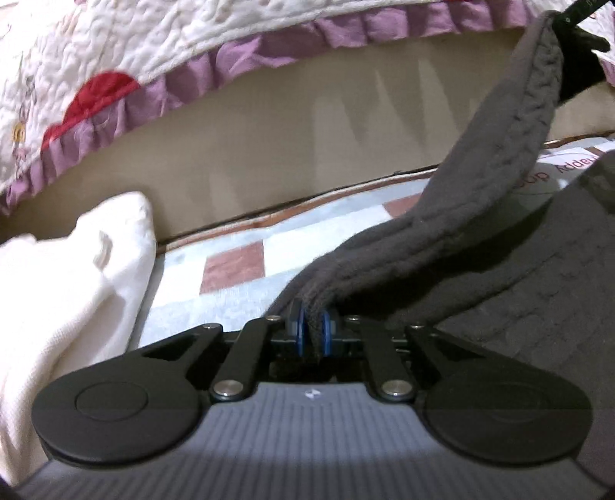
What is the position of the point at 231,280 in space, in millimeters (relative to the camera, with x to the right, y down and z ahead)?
(-76, 40, 270)

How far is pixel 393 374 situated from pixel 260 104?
1.042 feet

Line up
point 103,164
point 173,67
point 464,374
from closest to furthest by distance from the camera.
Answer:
point 464,374 → point 173,67 → point 103,164

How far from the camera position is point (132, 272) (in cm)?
24.7

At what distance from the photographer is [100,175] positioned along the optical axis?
309mm

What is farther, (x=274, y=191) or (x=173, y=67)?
(x=274, y=191)

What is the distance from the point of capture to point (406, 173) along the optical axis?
36.6 cm

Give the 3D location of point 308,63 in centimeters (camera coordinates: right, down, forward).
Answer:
(-0.1, -20.1, 28.4)

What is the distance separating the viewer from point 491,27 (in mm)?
236

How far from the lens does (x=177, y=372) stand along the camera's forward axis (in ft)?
0.21

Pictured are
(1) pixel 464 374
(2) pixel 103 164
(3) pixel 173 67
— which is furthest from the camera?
(2) pixel 103 164

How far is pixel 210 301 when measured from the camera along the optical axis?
0.25 m

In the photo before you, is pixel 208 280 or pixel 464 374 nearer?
pixel 464 374

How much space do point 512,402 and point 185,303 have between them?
271 mm

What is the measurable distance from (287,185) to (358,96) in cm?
14.6

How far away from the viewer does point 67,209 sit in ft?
1.04

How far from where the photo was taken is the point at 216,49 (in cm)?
24.2

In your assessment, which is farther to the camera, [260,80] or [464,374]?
[260,80]

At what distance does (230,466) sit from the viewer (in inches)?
1.51

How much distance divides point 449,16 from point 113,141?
1.490 feet

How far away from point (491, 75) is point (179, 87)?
0.41 meters

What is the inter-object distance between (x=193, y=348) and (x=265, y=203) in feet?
1.01

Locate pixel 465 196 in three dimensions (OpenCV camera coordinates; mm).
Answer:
(78, -21, 126)
